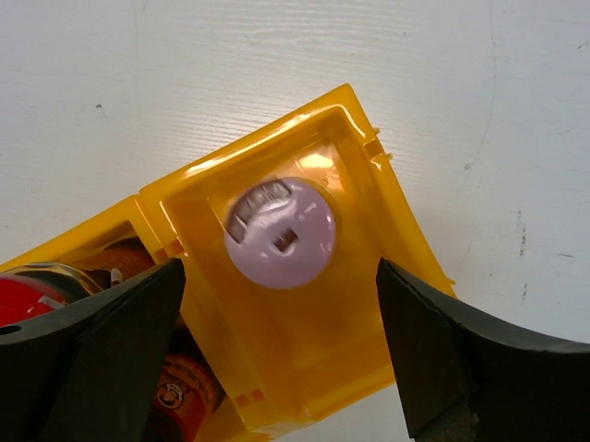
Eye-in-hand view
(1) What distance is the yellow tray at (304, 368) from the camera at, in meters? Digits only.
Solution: 0.263
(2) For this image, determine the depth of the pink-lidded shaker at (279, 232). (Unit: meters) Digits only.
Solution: 0.149
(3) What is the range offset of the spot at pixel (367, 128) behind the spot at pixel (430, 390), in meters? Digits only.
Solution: 0.086
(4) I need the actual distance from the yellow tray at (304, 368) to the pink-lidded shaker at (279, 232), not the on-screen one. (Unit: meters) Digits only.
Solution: 0.153
